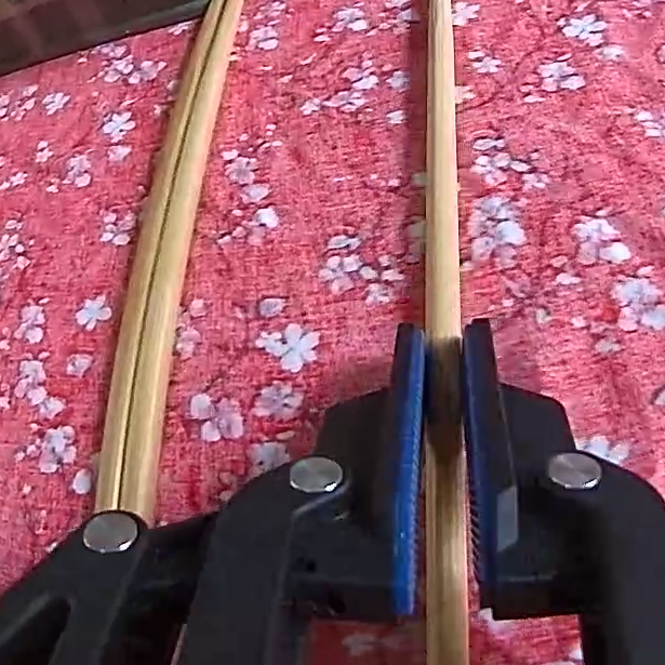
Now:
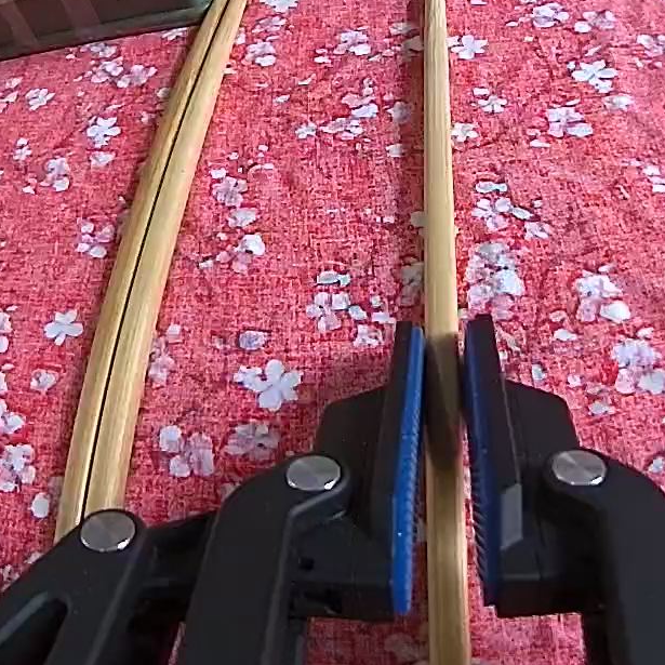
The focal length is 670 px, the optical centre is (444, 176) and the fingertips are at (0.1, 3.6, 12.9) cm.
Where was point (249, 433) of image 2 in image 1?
[274, 394]
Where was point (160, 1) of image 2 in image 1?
out of view
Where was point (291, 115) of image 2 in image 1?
[295, 93]
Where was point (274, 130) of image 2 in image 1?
[280, 109]
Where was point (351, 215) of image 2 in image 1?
[358, 182]
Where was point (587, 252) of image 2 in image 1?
[584, 198]
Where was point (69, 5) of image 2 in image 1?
[77, 11]
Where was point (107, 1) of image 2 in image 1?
[113, 3]
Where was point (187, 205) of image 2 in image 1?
[202, 188]
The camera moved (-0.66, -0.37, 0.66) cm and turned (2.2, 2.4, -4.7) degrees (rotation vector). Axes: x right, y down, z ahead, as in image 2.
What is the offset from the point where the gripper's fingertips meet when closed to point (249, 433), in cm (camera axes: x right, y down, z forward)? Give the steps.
In image 1: (274, 394)
Lens distortion: too large to triangulate
Estimated depth ≈ 12.4 cm
Right of the camera ≈ -3.9 cm
Down from the camera ≈ 5.2 cm
Offset = (right, down, depth) − fingertips = (-3.9, 5.2, 12.4) − (0.1, 3.6, 12.9) = (-4.0, 1.6, -0.5) cm
Is that point where the fingertips would close? maybe
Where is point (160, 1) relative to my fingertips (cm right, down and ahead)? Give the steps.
In image 1: out of view, so can't triangulate
Estimated depth ≈ 21.1 cm
Right of the camera ≈ -9.8 cm
Down from the camera ≈ -6.0 cm
Offset = (right, down, depth) − fingertips = (-9.8, -6.0, 21.1) − (0.1, 3.6, 12.9) = (-9.9, -9.6, 8.2) cm
Is that point where the fingertips would close? no
